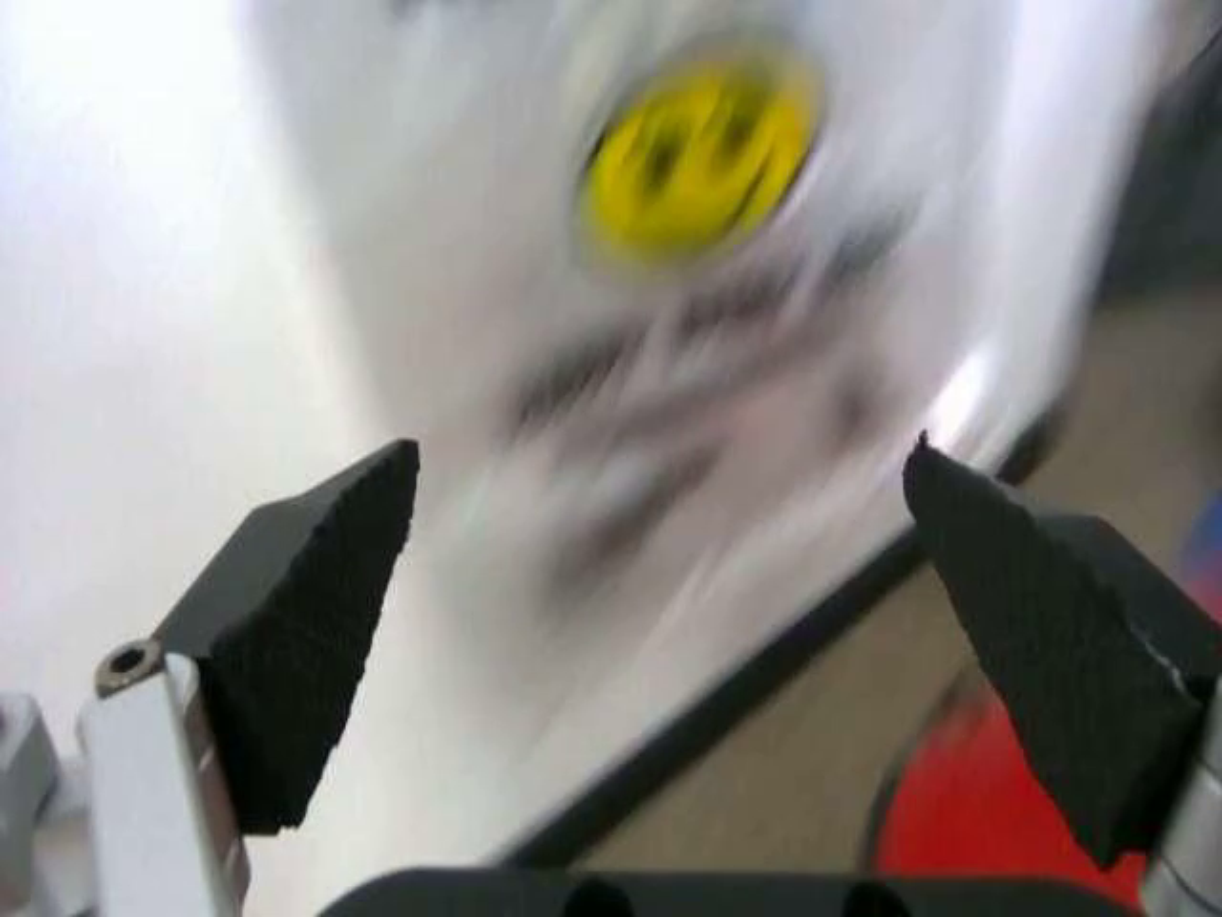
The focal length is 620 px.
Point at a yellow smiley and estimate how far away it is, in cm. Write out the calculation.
Location: (701, 153)
Endpoints: (625, 104), (779, 203)
Size in pixels = sqrt((779 - 625)**2 + (203 - 104)**2) = 183 px
True size ~ 8.3 cm
Depth = focal length * true size / size in pixels = 620 * 8.3 / 183 = 28.1 cm
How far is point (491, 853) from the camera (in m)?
0.41
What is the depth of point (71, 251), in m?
0.19
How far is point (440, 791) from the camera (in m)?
0.36
